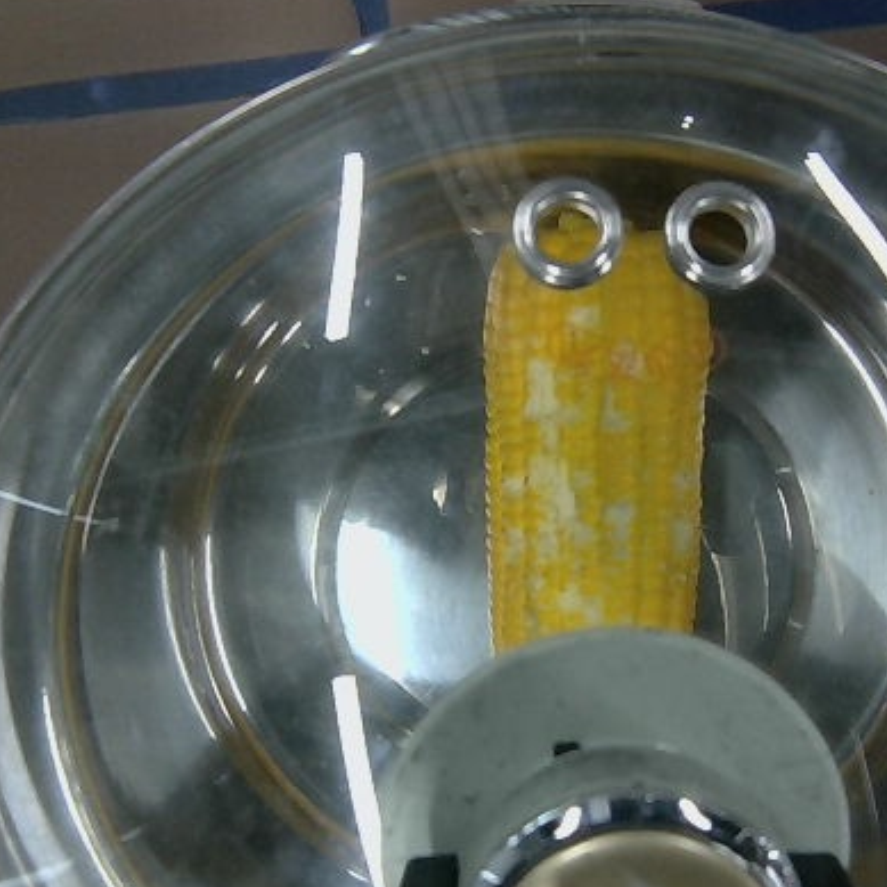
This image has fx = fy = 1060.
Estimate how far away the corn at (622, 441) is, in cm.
23.7
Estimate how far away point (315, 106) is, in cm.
18.4
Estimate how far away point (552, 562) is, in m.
0.230
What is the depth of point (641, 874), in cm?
13.1
